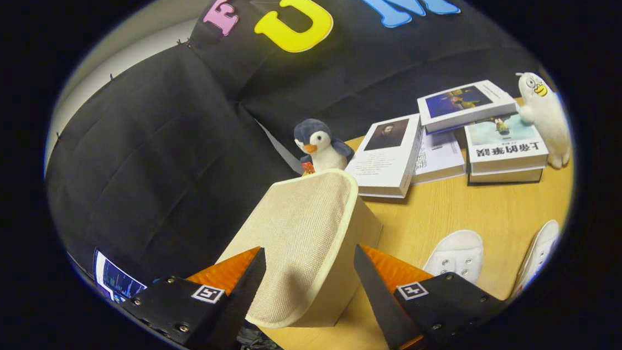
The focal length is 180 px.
Which is at a greater distance from the camera, pixel (x=262, y=127) or the beige fabric storage box located at (x=309, y=247)?
pixel (x=262, y=127)
Which is at a greater distance from the camera, pixel (x=431, y=70) or pixel (x=243, y=214)?
pixel (x=243, y=214)
Which is at a greater distance from the camera, pixel (x=295, y=112) or the penguin plush located at (x=319, y=146)?
pixel (x=295, y=112)
